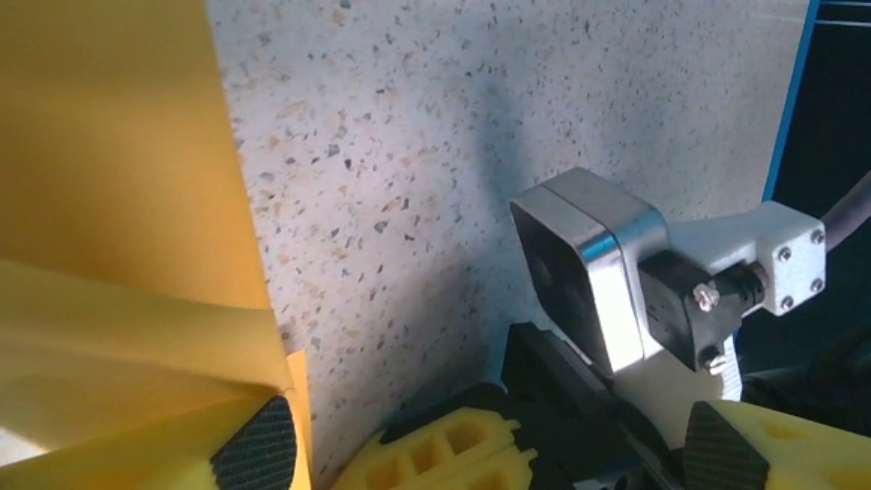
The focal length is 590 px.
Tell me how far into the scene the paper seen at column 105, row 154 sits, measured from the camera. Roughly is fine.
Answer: 9 centimeters.
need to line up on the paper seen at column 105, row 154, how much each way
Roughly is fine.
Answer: 6 centimeters left and 4 centimeters up.
